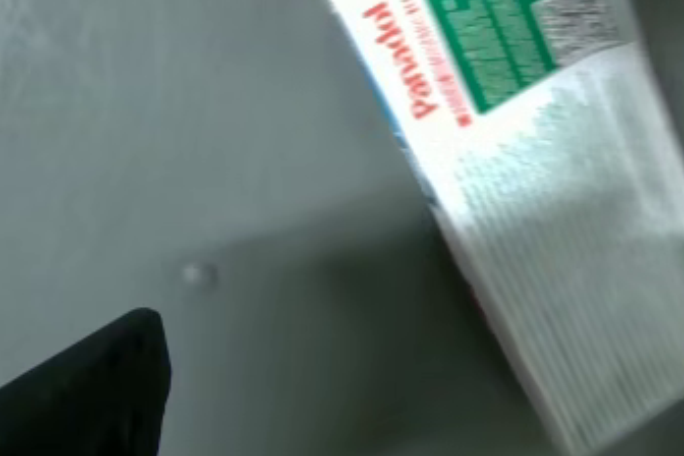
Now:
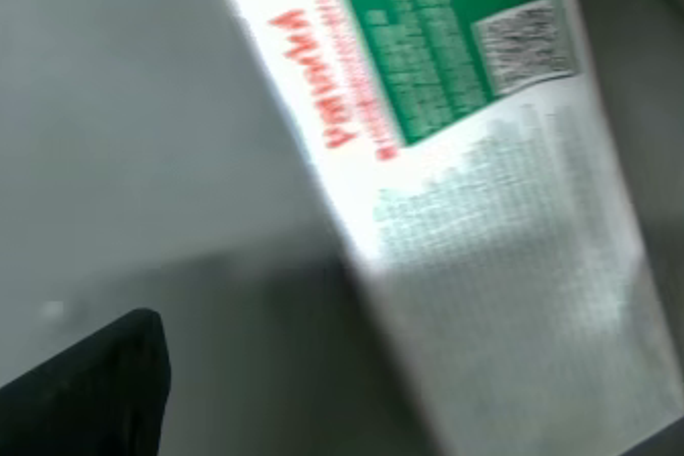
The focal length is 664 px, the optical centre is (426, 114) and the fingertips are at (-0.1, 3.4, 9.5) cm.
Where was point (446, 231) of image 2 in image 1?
[516, 187]
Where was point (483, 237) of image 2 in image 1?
[550, 191]
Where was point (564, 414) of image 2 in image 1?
[635, 351]
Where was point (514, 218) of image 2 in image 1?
[577, 174]
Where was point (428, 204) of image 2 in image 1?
[500, 164]
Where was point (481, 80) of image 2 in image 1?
[542, 53]
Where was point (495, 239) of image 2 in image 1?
[561, 193]
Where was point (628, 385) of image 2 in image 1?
out of view
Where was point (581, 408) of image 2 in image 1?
[649, 345]
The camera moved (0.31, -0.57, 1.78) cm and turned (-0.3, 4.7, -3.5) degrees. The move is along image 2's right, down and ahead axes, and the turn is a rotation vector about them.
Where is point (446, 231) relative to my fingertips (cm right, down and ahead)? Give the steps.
Same point in image 1: (516, 187)
Lens distortion: small
With the camera's turn undone = (516, 187) rotated by (0.3, -4.7, 3.5) degrees = (457, 187)
Disparity in y = 187 - 231 = -44 px
Pixels from centre = 187 - 114 = 73 px
Depth = (focal length * move down - pixels from centre * move ahead) / disparity = (664 * (-0.57) - 73 * 1.78) / (-44) = (-378.48 - 129.94) / (-44) = -508.42 / (-44) = 11.6 cm
Right of the camera = (x - centre x) * depth / focal length = (446 - 426) * 11.6 / 664 = 0.3 cm
Down from the camera = (y - centre y) * depth / focal length = (231 - 114) * 11.6 / 664 = 2.0 cm
Offset = (right, down, depth) - fingertips = (0.3, 2.0, 11.6) - (-0.1, 3.4, 9.5) = (0.4, -1.4, 2.1) cm
If I closed now, would that point be between the fingertips? no
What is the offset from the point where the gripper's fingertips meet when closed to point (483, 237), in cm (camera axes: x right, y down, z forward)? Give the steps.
Same point in image 1: (550, 191)
Lens distortion: small
With the camera's turn undone = (550, 191) rotated by (0.3, -4.7, 3.5) degrees = (490, 192)
Disparity in y = 192 - 237 = -45 px
Pixels from centre = 192 - 114 = 78 px
Depth = (focal length * move down - pixels from centre * move ahead) / disparity = (664 * (-0.57) - 78 * 1.78) / (-45) = (-378.48 - 138.84) / (-45) = -517.32 / (-45) = 11.5 cm
Right of the camera = (x - centre x) * depth / focal length = (483 - 426) * 11.5 / 664 = 1.0 cm
Down from the camera = (y - centre y) * depth / focal length = (237 - 114) * 11.5 / 664 = 2.1 cm
Offset = (right, down, depth) - fingertips = (1.0, 2.1, 11.5) - (-0.1, 3.4, 9.5) = (1.1, -1.3, 2.0) cm
If I closed now, would that point be between the fingertips? no
